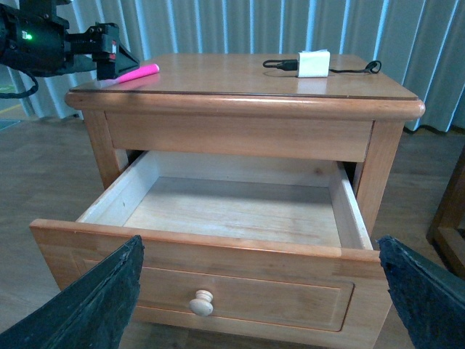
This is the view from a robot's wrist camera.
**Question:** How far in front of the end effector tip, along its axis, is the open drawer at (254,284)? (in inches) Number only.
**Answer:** 4.8

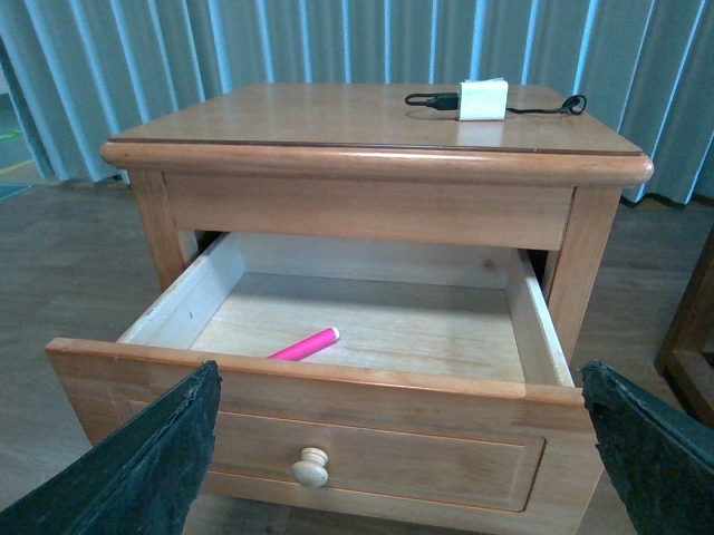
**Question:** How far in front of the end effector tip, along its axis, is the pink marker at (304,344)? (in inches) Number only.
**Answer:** 10.8

